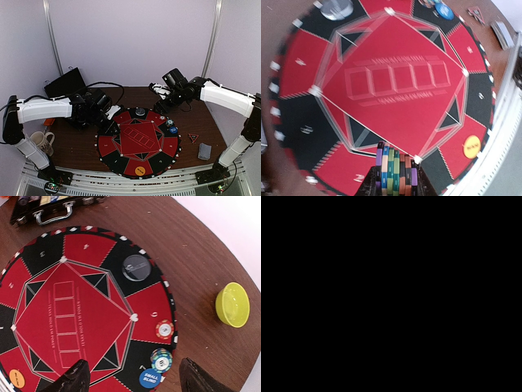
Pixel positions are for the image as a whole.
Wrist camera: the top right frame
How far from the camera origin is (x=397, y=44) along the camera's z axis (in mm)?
234

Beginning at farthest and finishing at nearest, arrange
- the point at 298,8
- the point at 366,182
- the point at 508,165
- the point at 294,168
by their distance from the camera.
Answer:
the point at 508,165 > the point at 298,8 > the point at 294,168 > the point at 366,182

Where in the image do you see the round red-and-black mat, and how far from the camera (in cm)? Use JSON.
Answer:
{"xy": [395, 106], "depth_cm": 22.4}

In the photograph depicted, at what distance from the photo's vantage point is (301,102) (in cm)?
18.9

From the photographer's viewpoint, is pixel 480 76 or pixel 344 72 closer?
pixel 344 72

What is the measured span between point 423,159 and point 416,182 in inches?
6.89

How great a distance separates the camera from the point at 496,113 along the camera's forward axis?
28.2cm

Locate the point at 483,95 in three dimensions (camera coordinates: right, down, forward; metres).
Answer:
(0.202, -0.015, 0.272)

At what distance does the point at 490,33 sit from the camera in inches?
12.22

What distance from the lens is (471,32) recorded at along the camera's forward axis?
28.4 centimetres

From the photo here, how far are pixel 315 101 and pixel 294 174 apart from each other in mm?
140

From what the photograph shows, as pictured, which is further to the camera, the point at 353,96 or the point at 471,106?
the point at 471,106

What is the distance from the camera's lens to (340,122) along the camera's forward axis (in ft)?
0.662

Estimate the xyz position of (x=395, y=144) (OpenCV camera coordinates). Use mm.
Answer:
(1, 70, 218)

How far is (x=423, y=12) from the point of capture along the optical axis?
25.6 centimetres

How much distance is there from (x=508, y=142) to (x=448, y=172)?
223 millimetres

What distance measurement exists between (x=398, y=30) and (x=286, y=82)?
0.227 m

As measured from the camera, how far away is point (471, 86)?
0.869 feet
